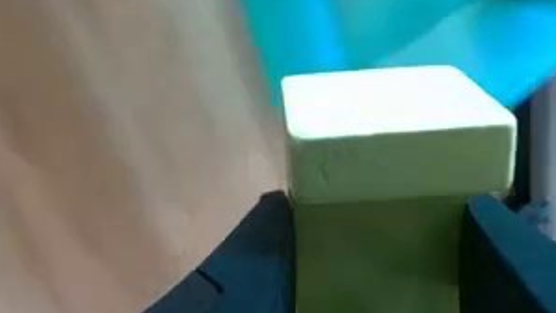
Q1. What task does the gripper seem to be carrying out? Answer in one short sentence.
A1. It seems to be gripping a green block to pick it up or place it.

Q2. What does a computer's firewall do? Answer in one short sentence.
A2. A firewall filters network traffic to block unwanted connections.

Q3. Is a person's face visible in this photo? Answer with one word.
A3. No

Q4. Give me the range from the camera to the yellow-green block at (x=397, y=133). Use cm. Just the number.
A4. 8.5

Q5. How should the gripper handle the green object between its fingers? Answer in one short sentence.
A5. Hold it firmly by its opposite sides and keep it level while moving.

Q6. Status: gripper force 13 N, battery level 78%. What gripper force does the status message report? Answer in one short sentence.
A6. The reported gripper force is 13 N.

